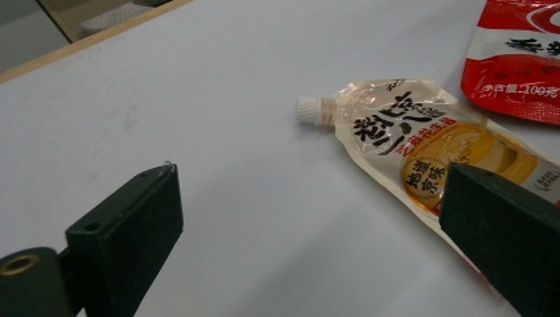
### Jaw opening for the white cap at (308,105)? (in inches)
About 0.6 in, judging by the image.

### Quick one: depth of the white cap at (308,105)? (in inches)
Somewhere near 7.7 in.

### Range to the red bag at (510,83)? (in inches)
It's about 7.0 in away.

